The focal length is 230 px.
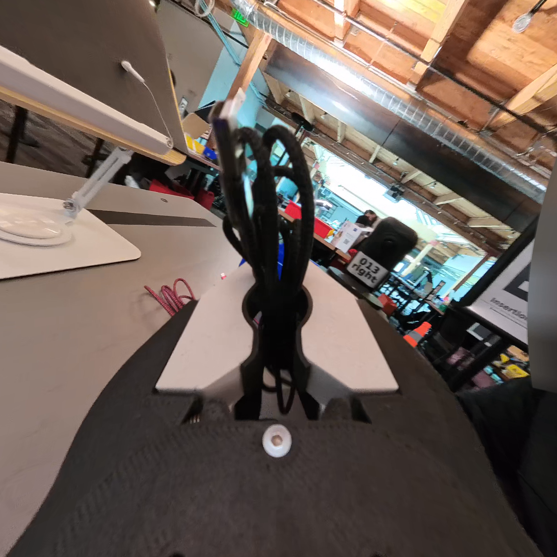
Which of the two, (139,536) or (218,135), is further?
(218,135)

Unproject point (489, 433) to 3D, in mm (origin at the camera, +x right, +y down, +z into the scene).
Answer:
(297, 218, 329)

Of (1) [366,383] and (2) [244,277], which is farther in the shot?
(2) [244,277]

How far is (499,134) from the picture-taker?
333.1cm

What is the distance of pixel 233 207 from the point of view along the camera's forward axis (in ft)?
0.249

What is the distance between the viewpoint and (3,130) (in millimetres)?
2105

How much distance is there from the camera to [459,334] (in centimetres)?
209.9

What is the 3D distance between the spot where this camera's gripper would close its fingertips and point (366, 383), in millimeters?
101

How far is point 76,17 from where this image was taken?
23.8 centimetres

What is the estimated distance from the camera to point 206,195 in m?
3.418

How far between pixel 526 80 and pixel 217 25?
4924 millimetres

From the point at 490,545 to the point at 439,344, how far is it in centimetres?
284.9

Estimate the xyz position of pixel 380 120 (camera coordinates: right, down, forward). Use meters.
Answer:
(1.641, -2.549, 3.772)

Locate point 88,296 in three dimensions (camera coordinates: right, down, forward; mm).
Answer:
(-211, 20, 260)

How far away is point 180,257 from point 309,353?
434mm

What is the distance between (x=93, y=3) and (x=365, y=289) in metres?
0.445

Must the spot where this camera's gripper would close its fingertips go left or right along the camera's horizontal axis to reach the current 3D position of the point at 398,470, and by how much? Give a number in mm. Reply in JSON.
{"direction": "right", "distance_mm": 23}

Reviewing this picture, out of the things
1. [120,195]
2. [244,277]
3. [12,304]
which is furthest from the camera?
[120,195]

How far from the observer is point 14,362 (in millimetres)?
174

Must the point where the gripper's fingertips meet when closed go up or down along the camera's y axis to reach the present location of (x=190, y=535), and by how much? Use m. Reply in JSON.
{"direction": "down", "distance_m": 0.057}

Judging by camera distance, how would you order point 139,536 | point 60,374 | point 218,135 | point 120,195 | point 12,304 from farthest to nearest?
point 120,195
point 12,304
point 60,374
point 218,135
point 139,536

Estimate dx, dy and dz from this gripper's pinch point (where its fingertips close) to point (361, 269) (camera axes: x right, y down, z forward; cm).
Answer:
(9.9, 0.5, 13.0)

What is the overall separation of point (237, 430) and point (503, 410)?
1.507 ft

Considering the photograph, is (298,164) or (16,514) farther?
(16,514)

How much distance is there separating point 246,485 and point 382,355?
5.0 cm

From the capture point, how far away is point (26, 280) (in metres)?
0.235

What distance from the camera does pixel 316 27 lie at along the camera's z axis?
11.469 ft
